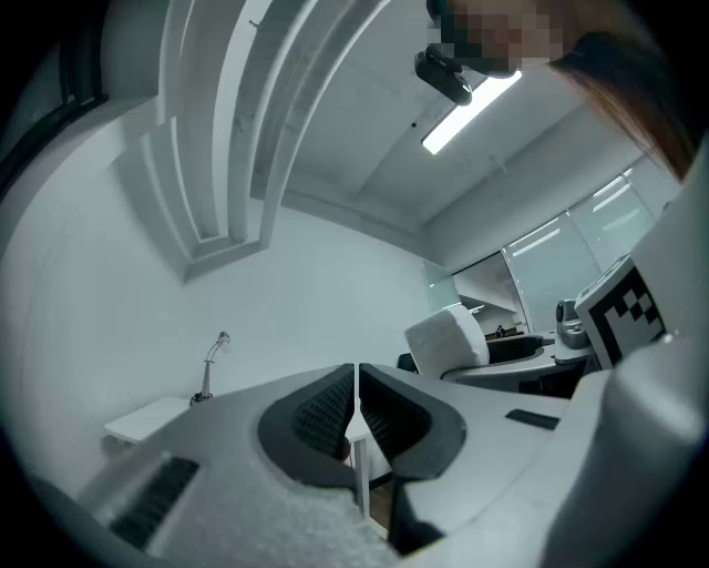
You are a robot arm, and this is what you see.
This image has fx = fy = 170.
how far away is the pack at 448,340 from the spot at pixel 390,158 2.747 metres
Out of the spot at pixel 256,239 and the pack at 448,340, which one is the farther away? the spot at pixel 256,239
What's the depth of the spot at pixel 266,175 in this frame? 1.732 metres
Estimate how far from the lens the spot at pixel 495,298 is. 4.305 metres
